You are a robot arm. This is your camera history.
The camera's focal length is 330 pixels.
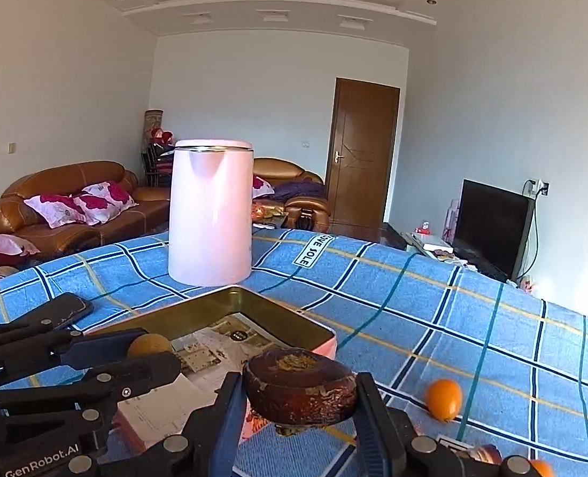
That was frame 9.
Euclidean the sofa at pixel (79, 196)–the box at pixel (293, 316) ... 9 feet
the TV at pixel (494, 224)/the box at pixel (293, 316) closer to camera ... the box
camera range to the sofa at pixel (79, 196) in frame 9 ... 7 feet
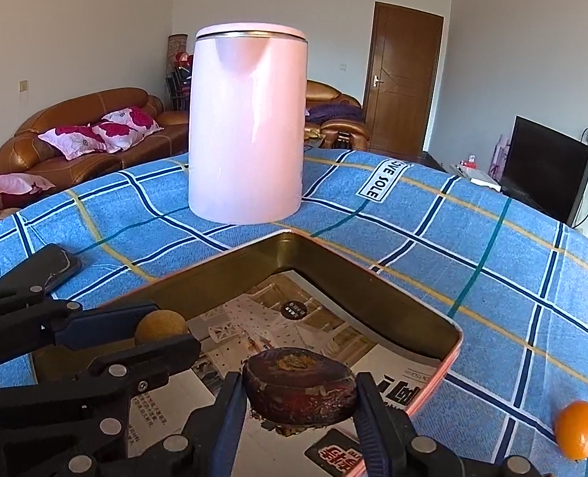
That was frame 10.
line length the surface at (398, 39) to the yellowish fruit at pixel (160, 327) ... 15 feet
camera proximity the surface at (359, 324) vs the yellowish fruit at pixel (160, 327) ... the yellowish fruit at pixel (160, 327)
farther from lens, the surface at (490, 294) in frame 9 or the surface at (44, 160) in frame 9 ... the surface at (44, 160) in frame 9
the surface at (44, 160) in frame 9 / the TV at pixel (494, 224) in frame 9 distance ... 12 feet
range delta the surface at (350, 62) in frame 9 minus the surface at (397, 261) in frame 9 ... 12 feet
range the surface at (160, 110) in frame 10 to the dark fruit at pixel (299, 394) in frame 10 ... 12 feet
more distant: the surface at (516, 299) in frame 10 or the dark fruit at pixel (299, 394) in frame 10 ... the surface at (516, 299) in frame 10
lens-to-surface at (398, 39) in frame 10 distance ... 12 feet
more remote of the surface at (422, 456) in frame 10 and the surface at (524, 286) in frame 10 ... the surface at (524, 286) in frame 10
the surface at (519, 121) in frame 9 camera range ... 5 feet
